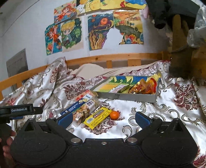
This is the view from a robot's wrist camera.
the small orange seen at (114, 115) camera depth: 0.33 m.
Euclidean the small orange seen at (114, 115)–the yellow bar seen at (97, 116): 0.06 m.
distance between the grey tray seen at (123, 96) and the point at (137, 16): 0.79 m.
closest to lens, the grey tray seen at (123, 96) or the yellow bar seen at (97, 116): The yellow bar.
distance the point at (171, 99) to the point at (62, 130): 0.43 m.
distance camera to the point at (177, 79): 0.39 m.
the point at (62, 130) depth (from camera): 0.07 m.
